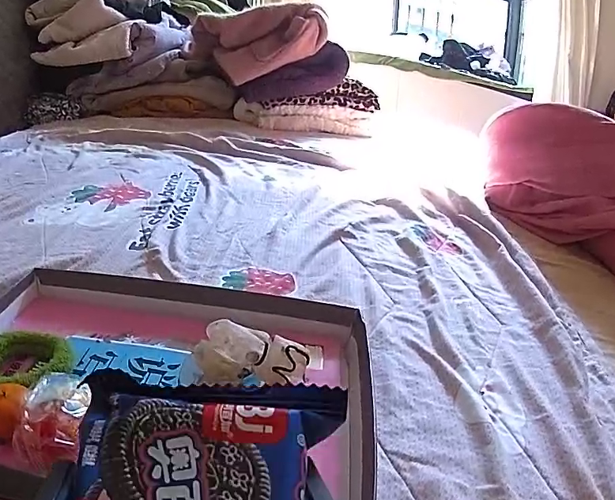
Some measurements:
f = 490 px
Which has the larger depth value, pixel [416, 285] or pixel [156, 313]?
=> Pixel [416, 285]
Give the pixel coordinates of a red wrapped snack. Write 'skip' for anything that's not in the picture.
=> [50, 433]
